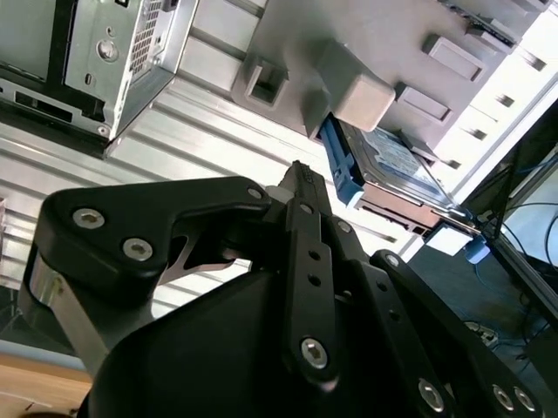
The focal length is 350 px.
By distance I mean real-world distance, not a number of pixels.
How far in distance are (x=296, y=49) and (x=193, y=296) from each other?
34.8 centimetres

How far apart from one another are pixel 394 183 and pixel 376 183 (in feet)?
0.07

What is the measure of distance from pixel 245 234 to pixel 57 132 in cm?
13.3

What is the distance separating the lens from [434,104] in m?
0.33

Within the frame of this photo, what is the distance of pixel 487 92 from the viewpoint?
0.34m

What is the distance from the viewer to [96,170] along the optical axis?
377 mm

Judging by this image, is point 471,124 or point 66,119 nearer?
point 66,119

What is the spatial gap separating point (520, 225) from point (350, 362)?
5.003ft

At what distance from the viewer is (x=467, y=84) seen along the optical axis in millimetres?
327

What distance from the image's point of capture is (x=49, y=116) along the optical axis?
0.17 meters

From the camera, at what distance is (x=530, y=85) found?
33.8cm

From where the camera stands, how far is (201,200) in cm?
9.8

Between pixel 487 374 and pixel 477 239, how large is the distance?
7.33 inches

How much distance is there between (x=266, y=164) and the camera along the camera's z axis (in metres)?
0.38

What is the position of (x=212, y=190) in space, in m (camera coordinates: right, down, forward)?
(-0.020, -0.005, 0.105)

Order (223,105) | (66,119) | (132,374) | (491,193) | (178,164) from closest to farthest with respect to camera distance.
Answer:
1. (132,374)
2. (66,119)
3. (223,105)
4. (178,164)
5. (491,193)

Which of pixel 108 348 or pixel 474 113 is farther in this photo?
pixel 474 113

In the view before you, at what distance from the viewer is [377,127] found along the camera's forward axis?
1.110 ft

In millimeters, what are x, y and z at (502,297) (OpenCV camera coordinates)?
(1135, 457, 1725)

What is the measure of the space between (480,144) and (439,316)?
34.2 centimetres

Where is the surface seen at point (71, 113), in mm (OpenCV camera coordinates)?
(-105, -48, 174)

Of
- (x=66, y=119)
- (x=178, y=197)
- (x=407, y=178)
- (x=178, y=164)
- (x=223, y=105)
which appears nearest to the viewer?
(x=178, y=197)

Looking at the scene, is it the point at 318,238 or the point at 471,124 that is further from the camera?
the point at 471,124
